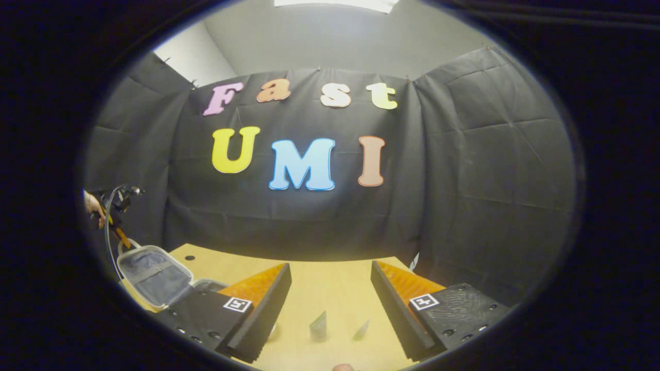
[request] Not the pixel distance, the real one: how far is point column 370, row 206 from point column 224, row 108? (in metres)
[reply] ~1.17 metres
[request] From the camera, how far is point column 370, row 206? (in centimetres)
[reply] ~90 centimetres
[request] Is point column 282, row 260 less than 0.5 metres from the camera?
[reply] no
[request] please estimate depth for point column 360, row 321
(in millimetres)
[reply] ~373 millimetres
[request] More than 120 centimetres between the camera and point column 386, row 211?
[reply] no
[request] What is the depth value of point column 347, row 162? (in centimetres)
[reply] ~86 centimetres
